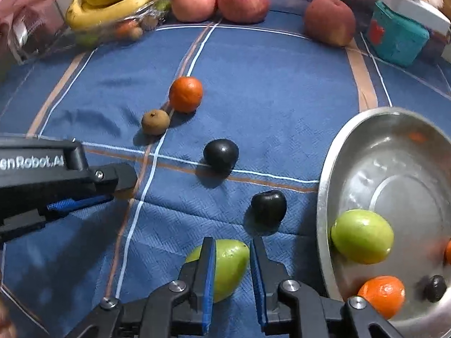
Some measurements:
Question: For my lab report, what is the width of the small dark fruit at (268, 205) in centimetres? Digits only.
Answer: 2.5

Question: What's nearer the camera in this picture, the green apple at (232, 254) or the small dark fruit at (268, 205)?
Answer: green apple

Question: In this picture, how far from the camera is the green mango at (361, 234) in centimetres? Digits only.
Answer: 13.0

